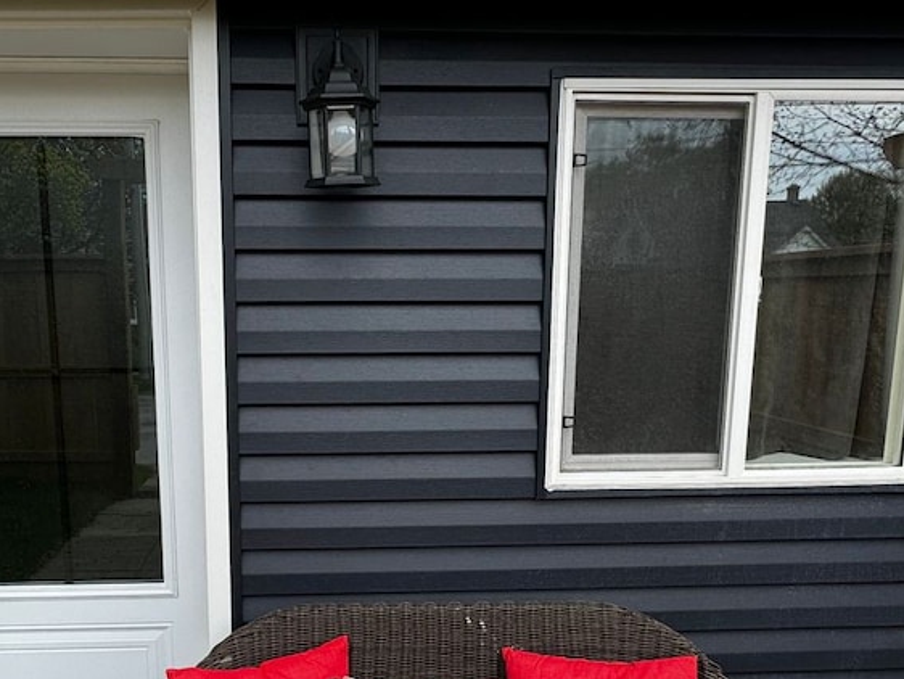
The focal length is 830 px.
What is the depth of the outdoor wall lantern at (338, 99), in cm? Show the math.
Edge pixels: (337, 29), (341, 188)
Real span ≈ 34.1 cm
Span in the image = √((341 - 337)² + (188 - 29)²) = 159 px
Distance = focal length · real span / span in the image = 830 · 34.1 / 159 = 178.0 cm
